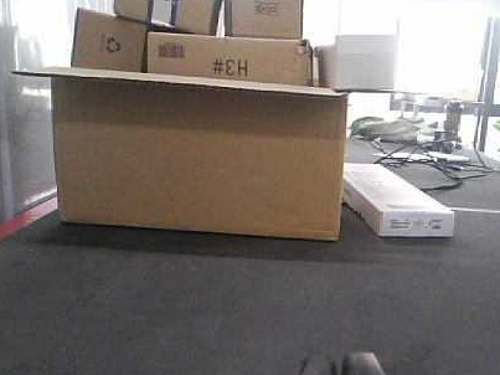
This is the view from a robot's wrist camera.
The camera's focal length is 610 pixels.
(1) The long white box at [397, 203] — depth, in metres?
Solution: Maybe 1.123 metres.
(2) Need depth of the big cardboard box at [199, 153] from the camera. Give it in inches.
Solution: The big cardboard box at [199, 153] sits about 37.3 inches away.
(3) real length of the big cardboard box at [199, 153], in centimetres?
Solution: Maybe 44.1 centimetres.
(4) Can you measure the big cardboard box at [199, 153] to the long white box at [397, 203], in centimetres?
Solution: Just about 37.4 centimetres.
